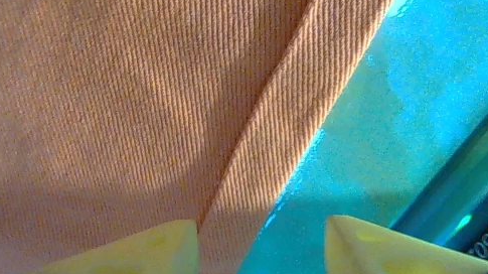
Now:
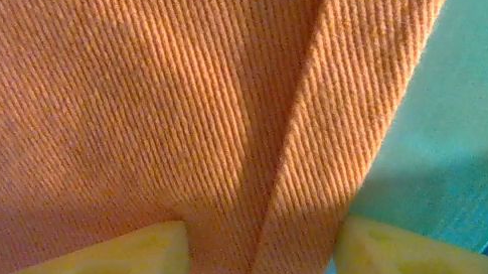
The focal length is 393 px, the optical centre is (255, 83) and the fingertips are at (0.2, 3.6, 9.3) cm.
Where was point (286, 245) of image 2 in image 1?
[220, 230]
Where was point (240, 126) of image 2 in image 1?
[202, 147]
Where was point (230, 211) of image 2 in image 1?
[186, 199]
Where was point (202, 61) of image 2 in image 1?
[185, 105]
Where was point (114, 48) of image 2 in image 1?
[128, 88]
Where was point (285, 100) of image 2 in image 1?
[234, 136]
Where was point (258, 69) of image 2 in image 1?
[220, 115]
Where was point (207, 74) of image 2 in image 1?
[187, 113]
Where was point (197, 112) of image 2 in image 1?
[176, 135]
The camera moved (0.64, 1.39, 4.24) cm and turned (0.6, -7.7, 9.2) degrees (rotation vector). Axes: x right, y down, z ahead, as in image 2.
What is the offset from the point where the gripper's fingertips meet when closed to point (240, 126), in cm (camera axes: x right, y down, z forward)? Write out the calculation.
Same point in image 1: (202, 147)
Lens distortion: small
With the camera's turn undone = (202, 147) rotated by (-0.6, 7.7, -9.2) degrees = (266, 154)
Disparity in y = 154 - 126 = 28 px
Pixels from centre = 154 - 83 = 71 px
Depth = (focal length × move down - pixels from centre × move ahead) / disparity = (393 × 1.39 - 71 × 4.24) / 28 = (546.27 - 301.04) / 28 = 245.23 / 28 = 8.8 cm
Right of the camera = (x - centre x) × depth / focal length = (240 - 255) × 8.8 / 393 = -0.3 cm
Down from the camera = (y - centre y) × depth / focal length = (126 - 83) × 8.8 / 393 = 1.0 cm
From the fingertips = (right, down, depth) - fingertips = (-0.3, 1.0, 8.8) - (0.2, 3.6, 9.3) = (-0.5, -2.6, -0.5) cm
Between the fingers? no
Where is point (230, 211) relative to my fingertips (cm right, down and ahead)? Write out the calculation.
Same point in image 1: (186, 199)
Lens distortion: small
With the camera's turn undone = (186, 199) rotated by (-0.6, 7.7, -9.2) degrees = (259, 207)
Disparity in x = 259 - 230 = 29 px
Pixels from centre = 259 - 255 = 4 px
Depth = (focal length × move right - pixels from centre × move ahead) / disparity = (393 × 0.64 - 4 × 4.24) / 29 = (251.52 - 16.96) / 29 = 234.56 / 29 = 8.1 cm
Right of the camera = (x - centre x) × depth / focal length = (230 - 255) × 8.1 / 393 = -0.5 cm
Down from the camera = (y - centre y) × depth / focal length = (211 - 83) × 8.1 / 393 = 2.6 cm
From the fingertips = (right, down, depth) - fingertips = (-0.5, 2.6, 8.1) - (0.2, 3.6, 9.3) = (-0.7, -1.0, -1.2) cm
Between the fingers? maybe
